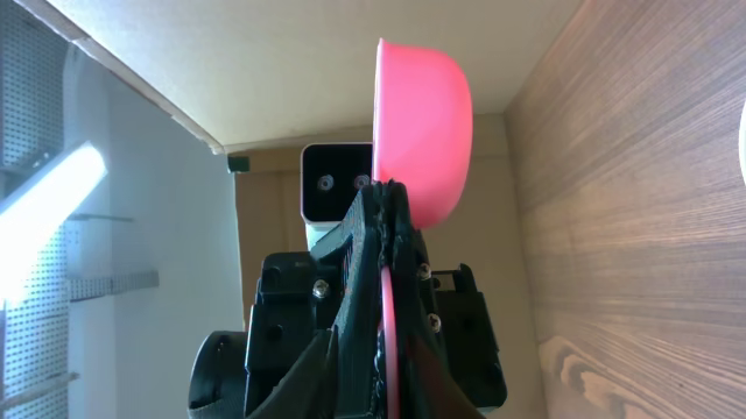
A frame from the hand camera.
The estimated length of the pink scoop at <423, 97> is 6.2 centimetres.
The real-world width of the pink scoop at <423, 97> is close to 3.2 centimetres.
